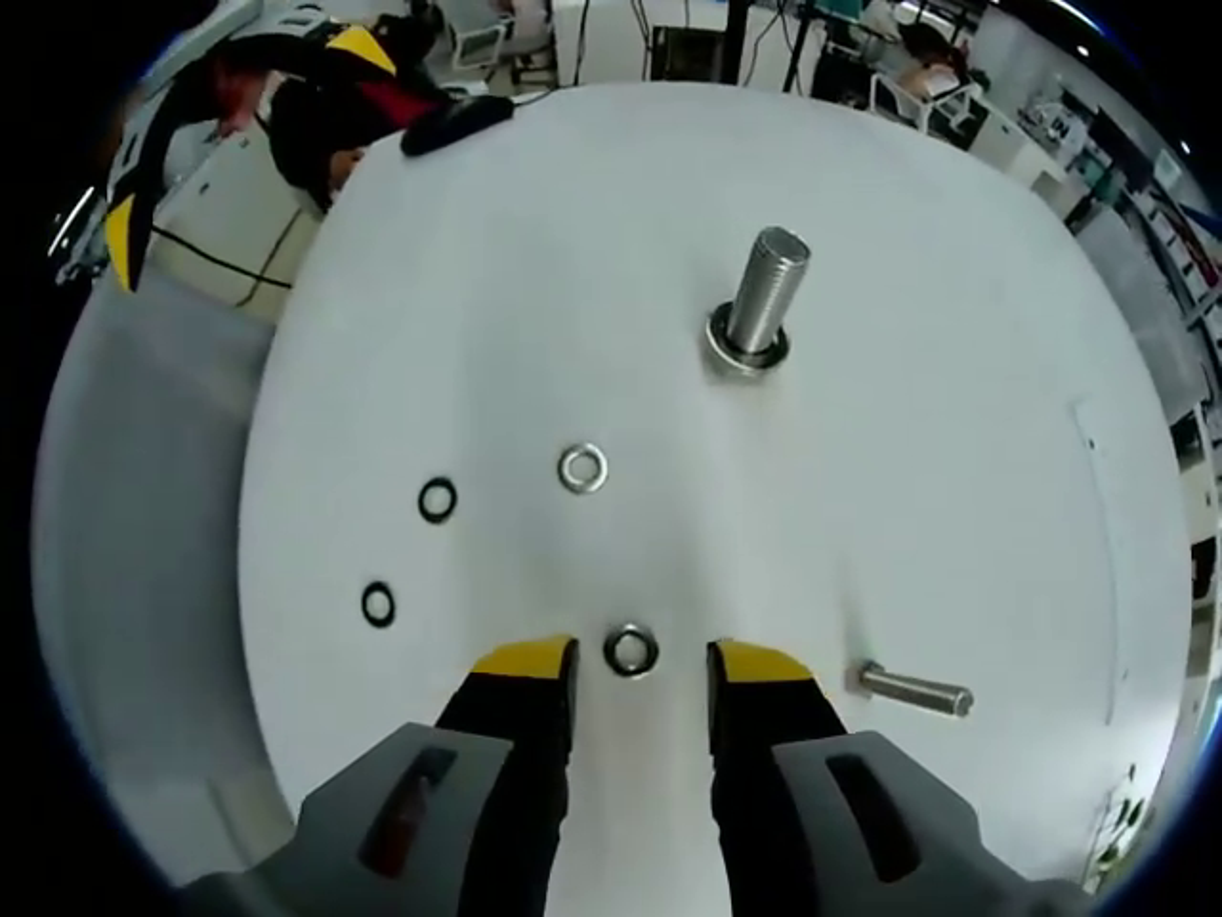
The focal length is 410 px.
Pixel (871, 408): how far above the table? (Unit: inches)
0.0
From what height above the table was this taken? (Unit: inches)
5.8
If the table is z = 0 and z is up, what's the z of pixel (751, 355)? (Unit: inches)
0.6
